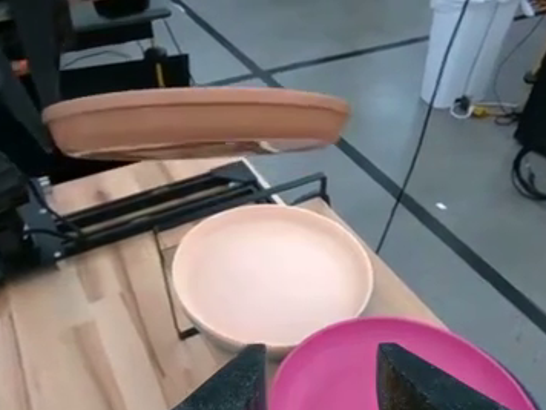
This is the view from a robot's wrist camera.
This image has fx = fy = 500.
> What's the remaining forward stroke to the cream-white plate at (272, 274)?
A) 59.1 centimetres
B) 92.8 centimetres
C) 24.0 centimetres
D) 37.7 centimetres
D
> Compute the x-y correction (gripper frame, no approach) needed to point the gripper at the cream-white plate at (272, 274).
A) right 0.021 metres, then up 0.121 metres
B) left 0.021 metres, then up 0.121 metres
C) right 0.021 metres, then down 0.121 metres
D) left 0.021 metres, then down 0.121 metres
D
